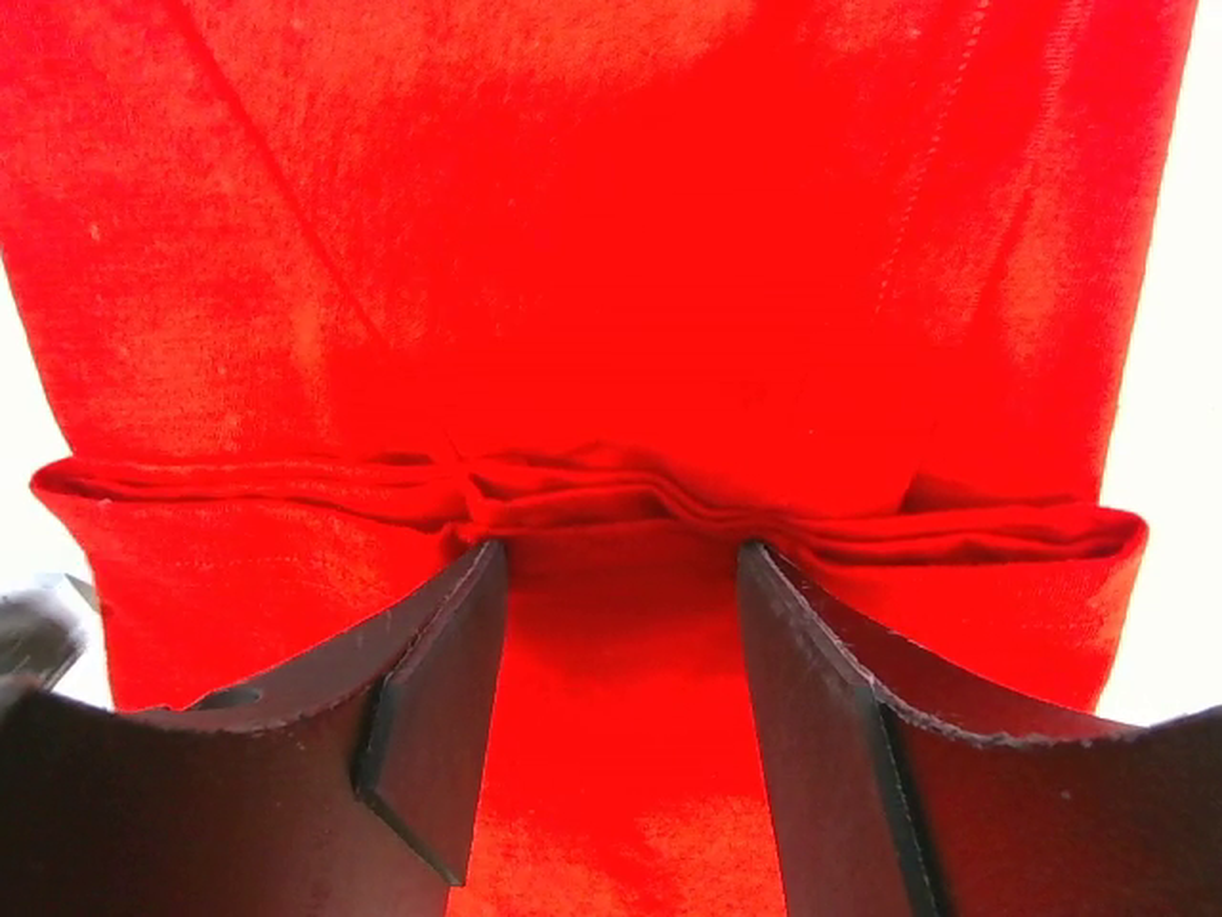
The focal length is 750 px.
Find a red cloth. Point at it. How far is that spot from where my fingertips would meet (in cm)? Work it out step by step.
Where the fingertips would meet: at (619, 561), depth ≈ 14.9 cm
Red cloth: at (621, 287), depth ≈ 13.1 cm
Forward = object depth - fingertip depth = 13.1 - 14.9 = -1.8 cm
Right of the fingertips ≈ 0.1 cm
Down from the fingertips ≈ -5.0 cm
Total distance = sqrt(forward^2 + right^2 + down^2) = sqrt((-1.8)^2 + 0.1^2 + (-5.0)^2) = 5.3 cm
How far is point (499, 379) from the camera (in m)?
0.139
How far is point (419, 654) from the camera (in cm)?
9.0
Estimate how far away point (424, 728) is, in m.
0.090
